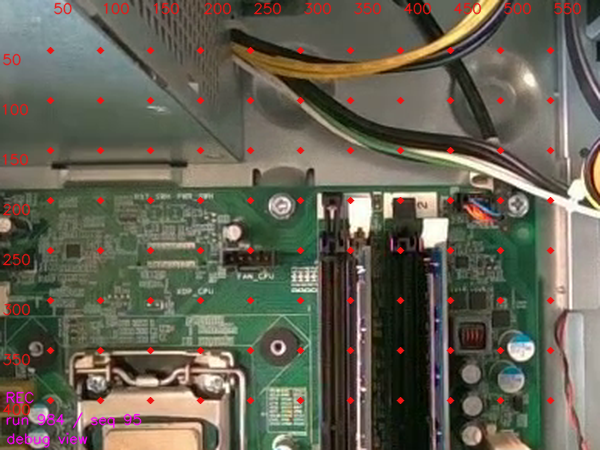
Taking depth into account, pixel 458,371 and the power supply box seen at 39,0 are 14.7 cm apart.
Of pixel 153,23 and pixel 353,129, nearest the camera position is pixel 153,23.
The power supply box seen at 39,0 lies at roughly 7.2 cm from the camera.
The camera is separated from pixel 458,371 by 17.7 cm.
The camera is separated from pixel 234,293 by 19.1 cm.
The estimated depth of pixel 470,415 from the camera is 17.4 cm.
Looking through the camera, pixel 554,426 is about 19.1 cm away.
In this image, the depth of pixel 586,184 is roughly 16.5 cm.
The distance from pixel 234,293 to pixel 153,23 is 10.2 cm.
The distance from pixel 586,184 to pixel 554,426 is 8.0 cm.
